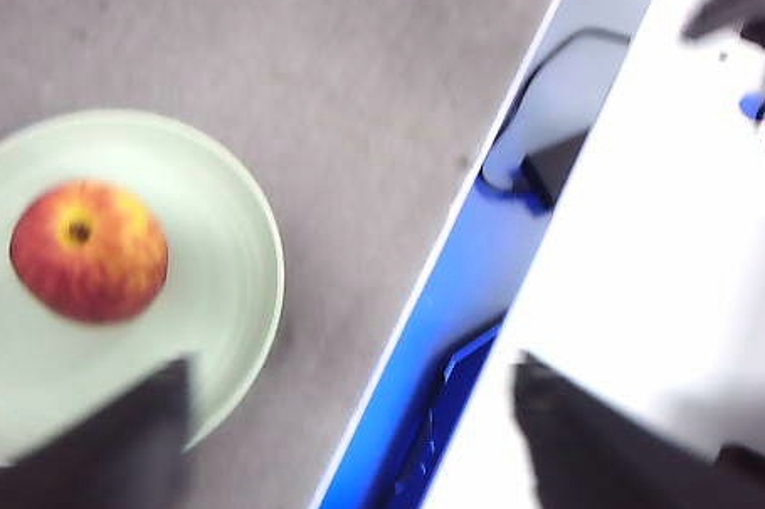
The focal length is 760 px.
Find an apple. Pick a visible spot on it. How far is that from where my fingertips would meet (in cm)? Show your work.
Where the fingertips would meet: pixel (353, 375), depth ≈ 13.3 cm
Apple: pixel (89, 249), depth ≈ 37.1 cm
Ahead = object depth - fingertip depth = 37.1 - 13.3 = 23.8 cm
Right of the fingertips ≈ -12.8 cm
Down from the fingertips ≈ -1.3 cm
Distance = √(ahead² + right² + down²) = √(23.8² + (-12.8)² + (-1.3)²) = 27.1 cm
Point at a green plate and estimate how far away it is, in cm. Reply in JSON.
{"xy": [2, 372], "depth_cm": 40.6}
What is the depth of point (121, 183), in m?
0.44
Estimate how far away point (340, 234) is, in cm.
43.8
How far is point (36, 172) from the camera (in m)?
0.43
